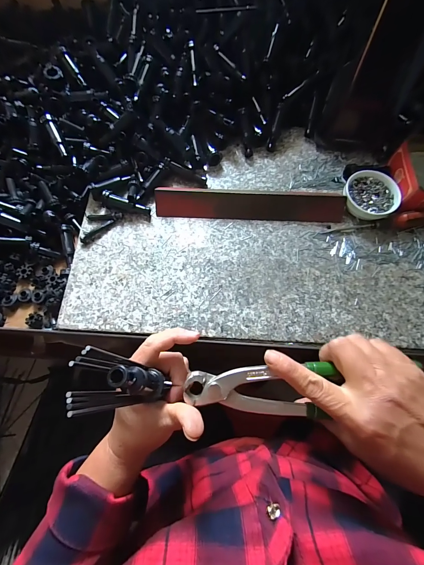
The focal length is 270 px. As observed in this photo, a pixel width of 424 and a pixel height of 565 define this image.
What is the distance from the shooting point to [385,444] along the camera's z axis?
0.610 feet

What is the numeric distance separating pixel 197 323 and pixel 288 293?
0.123 metres

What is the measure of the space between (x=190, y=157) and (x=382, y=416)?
37.2cm

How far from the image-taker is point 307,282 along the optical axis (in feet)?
1.157

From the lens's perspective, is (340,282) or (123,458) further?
(340,282)

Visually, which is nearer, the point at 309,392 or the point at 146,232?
the point at 309,392

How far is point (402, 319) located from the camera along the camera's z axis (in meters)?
0.338

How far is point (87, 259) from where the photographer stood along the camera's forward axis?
0.360m

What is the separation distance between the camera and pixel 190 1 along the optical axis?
0.398m

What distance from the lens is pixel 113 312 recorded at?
1.101ft

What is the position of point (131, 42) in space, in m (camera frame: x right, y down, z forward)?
(-0.120, -0.358, 0.402)

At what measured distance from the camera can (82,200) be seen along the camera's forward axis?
0.391 metres

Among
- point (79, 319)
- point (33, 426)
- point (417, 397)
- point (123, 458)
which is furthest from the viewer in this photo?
point (33, 426)

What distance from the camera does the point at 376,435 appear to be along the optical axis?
0.607 ft

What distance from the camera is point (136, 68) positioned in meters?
0.386

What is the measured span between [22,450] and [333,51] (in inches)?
55.49

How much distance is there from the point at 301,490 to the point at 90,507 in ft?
0.602

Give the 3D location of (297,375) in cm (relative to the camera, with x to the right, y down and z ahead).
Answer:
(6.7, 7.3, 21.1)

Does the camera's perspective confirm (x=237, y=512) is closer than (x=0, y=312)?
Yes

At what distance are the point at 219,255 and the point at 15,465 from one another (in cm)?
116.3

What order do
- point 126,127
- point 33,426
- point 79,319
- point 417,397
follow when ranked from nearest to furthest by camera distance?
1. point 417,397
2. point 79,319
3. point 126,127
4. point 33,426

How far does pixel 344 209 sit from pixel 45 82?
47.7 cm

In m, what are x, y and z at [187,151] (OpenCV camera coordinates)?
(-0.035, -0.187, 0.385)
